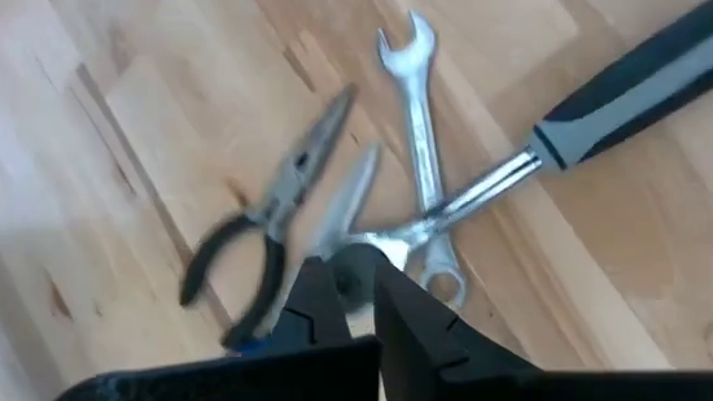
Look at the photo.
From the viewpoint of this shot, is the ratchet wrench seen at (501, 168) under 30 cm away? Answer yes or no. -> Yes
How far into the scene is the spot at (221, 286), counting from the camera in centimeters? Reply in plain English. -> 23.9 cm or so.
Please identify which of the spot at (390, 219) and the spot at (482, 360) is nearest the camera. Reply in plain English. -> Pretty sure it's the spot at (482, 360).
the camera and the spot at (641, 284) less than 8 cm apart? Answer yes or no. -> No
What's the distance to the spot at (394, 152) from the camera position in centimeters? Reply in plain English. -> The spot at (394, 152) sits about 19.1 cm away.
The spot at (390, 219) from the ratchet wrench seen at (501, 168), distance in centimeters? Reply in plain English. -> I'd say 5.3 cm.
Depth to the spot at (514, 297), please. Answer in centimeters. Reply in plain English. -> The spot at (514, 297) sits about 17.7 cm away.
